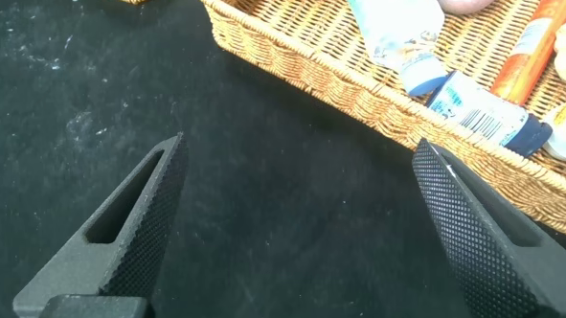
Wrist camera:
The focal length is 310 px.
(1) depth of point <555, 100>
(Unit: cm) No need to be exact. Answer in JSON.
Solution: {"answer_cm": 28}
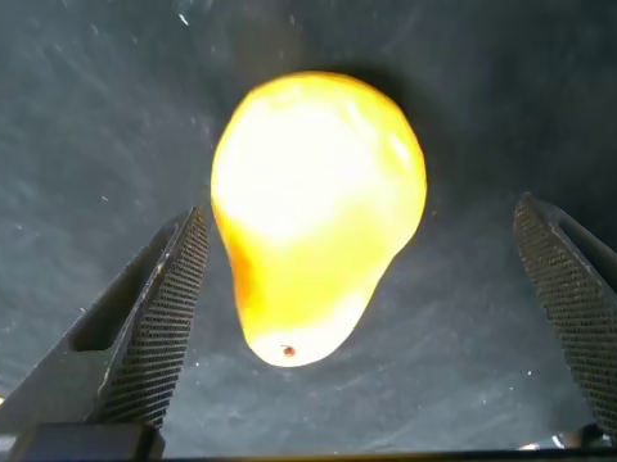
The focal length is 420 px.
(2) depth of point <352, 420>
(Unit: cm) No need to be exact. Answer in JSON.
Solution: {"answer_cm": 28}
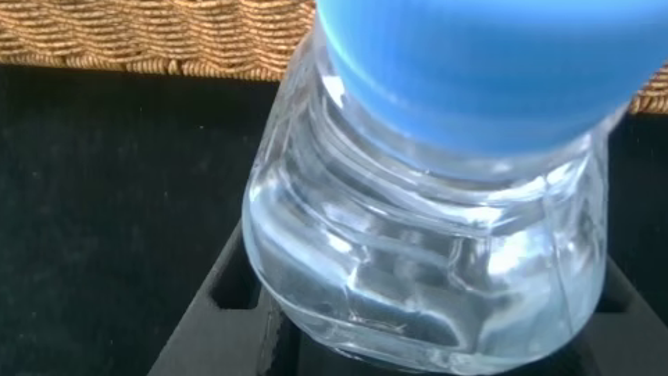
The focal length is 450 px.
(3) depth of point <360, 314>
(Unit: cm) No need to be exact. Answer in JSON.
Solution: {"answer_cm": 7}
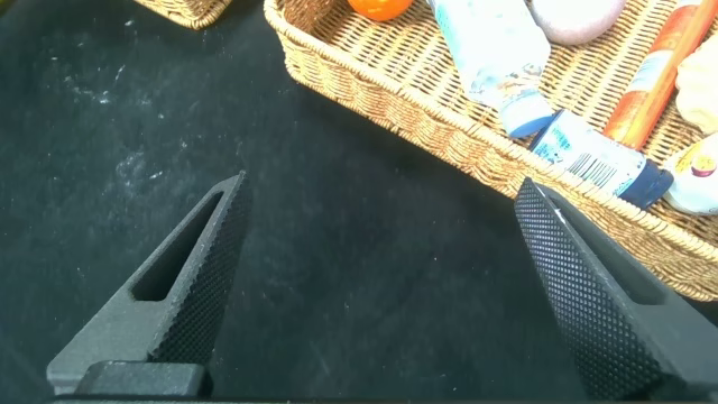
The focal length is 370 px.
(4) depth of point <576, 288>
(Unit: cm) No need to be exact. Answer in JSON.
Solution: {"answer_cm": 9}
